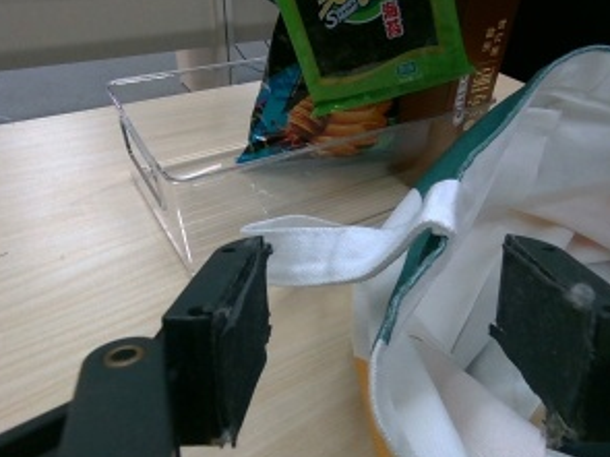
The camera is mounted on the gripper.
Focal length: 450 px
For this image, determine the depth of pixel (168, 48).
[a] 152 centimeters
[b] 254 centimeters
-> a
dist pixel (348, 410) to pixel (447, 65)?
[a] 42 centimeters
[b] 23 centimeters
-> b
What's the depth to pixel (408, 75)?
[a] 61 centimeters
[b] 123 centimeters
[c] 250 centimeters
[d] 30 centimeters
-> d
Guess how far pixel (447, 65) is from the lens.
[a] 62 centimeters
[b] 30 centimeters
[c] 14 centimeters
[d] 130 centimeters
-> b
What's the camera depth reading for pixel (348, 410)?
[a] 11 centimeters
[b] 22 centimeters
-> b
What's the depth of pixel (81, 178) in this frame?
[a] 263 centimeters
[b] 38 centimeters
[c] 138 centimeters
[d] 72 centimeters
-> b
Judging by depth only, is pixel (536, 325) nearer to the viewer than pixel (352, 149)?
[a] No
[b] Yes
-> b
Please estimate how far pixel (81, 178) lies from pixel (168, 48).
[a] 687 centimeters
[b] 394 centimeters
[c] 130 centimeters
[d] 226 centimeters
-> c
